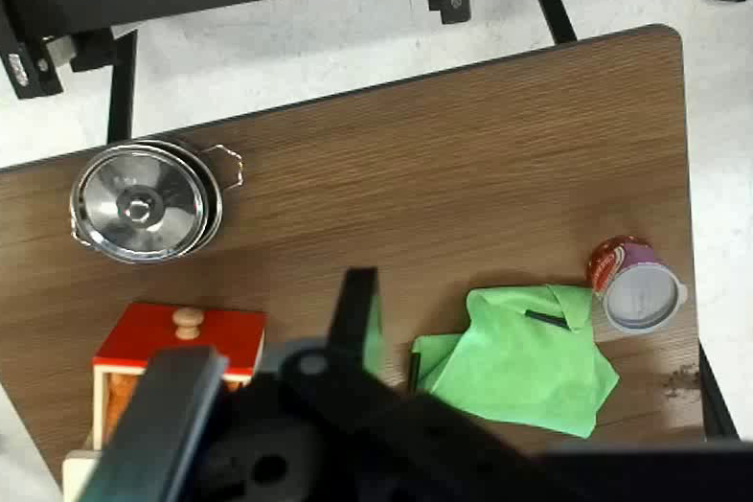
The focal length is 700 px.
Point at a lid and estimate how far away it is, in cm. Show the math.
Location: (136, 193)
Edge pixels: (72, 210), (203, 196)
Size in pixels = sqrt((203 - 72)**2 + (210 - 196)**2) = 132 px
Actual size ~ 9.5 cm
Depth = focal length * actual size / size in pixels = 700 * 9.5 / 132 = 50.4 cm
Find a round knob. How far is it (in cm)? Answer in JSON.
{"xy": [188, 315], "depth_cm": 54.6}
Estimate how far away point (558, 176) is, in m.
0.58
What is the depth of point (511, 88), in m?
0.55
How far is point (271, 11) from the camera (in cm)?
115.3
